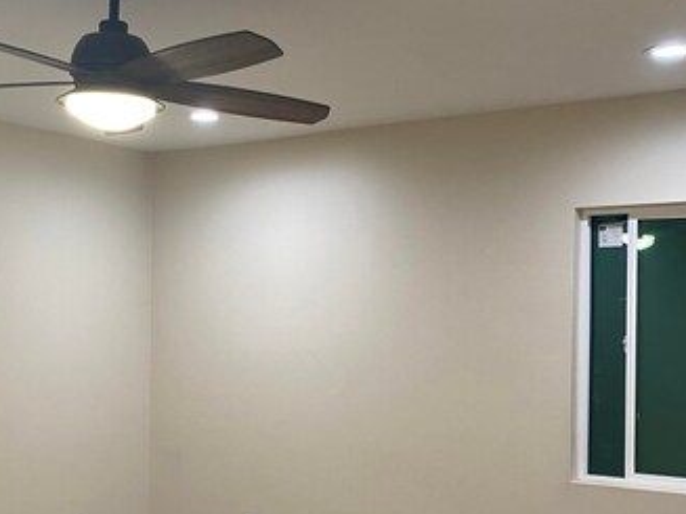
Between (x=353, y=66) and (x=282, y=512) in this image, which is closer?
(x=353, y=66)

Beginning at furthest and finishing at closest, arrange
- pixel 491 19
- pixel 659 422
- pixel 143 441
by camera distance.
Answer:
1. pixel 143 441
2. pixel 659 422
3. pixel 491 19

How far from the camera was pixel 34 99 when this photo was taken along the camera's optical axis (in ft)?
13.7

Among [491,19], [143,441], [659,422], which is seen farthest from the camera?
[143,441]

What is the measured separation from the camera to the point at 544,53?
12.1 ft

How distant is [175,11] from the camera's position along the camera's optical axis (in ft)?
10.0

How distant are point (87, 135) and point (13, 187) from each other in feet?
1.79

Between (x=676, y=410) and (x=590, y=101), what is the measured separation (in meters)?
1.37

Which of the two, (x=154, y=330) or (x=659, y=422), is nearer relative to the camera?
(x=659, y=422)

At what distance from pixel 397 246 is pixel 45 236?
1788 mm

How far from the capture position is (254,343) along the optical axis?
17.3 ft

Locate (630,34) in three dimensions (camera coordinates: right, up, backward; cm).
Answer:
(94, 73, -347)

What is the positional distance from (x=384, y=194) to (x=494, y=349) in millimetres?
942

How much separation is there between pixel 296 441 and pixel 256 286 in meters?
0.85

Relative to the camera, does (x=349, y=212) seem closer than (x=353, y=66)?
No

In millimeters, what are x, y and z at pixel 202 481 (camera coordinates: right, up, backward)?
(-785, -1257, -5414)

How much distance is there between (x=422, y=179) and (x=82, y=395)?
83.0 inches

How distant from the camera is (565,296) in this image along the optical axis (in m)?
4.50

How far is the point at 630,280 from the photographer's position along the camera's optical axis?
448 cm

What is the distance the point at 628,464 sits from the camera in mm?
4430

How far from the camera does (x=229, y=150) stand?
542 cm

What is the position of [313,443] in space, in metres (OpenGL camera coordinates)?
(-0.15, -0.97, -5.07)

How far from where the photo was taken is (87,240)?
5221mm
